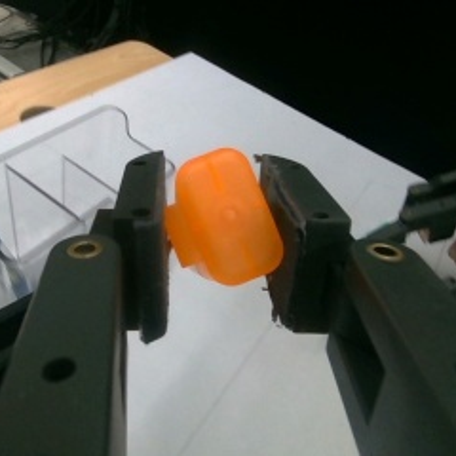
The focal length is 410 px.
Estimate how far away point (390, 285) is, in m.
0.070
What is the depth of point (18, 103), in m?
0.454
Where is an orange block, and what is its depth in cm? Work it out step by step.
Pixel: (219, 221)
Endpoints: (194, 160), (243, 282)
Size in pixels = sqrt((243 - 194)**2 + (282 - 160)**2) = 131 px
Physical size ~ 3.1 cm
Depth = focal length * physical size / size in pixels = 410 * 3.1 / 131 = 9.7 cm
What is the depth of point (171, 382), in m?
0.258
